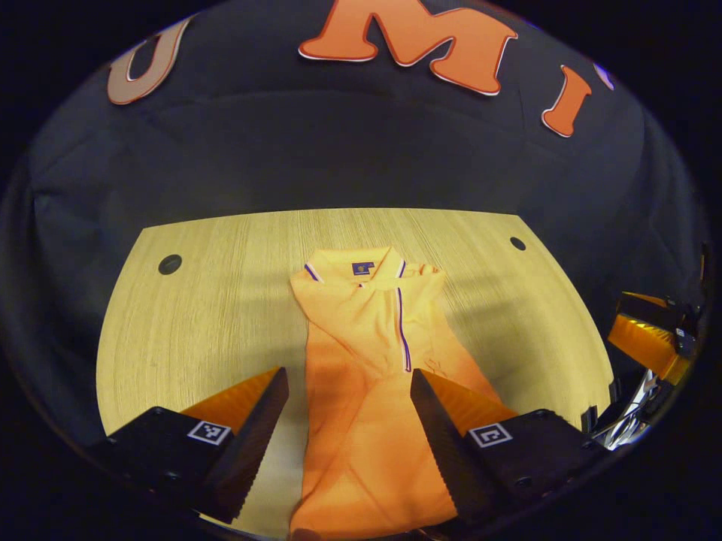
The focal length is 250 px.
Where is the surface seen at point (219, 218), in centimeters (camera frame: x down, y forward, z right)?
(-15.1, 51.4, -34.9)

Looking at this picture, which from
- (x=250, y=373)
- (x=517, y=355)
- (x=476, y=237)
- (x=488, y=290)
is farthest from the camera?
(x=476, y=237)

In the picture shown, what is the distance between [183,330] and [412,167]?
56.4 centimetres

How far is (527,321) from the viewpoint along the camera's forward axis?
1.301ft

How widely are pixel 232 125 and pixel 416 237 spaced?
46.5 cm

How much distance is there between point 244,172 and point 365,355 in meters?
0.444

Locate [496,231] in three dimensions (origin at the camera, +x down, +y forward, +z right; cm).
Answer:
(-12.9, 59.8, 38.5)

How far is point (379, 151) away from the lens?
1.356 ft

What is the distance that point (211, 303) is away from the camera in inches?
14.15

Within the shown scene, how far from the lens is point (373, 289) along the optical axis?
41.0 cm

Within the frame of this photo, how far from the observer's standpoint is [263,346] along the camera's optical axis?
0.324 meters

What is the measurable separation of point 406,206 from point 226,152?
42.9cm

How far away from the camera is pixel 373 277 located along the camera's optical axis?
42.9cm

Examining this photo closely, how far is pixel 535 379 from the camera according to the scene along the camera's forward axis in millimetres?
311

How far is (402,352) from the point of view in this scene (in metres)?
0.336

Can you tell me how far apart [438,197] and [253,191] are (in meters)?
0.432

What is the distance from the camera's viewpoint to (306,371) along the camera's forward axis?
0.996ft

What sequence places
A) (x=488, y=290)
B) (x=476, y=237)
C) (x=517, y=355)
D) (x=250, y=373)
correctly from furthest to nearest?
1. (x=476, y=237)
2. (x=488, y=290)
3. (x=517, y=355)
4. (x=250, y=373)

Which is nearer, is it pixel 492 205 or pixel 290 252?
pixel 290 252

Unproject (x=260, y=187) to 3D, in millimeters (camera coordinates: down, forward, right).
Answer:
(-199, 446, -208)

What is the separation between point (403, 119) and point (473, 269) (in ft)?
1.221

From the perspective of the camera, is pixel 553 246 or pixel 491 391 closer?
pixel 491 391

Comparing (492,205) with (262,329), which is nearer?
(262,329)
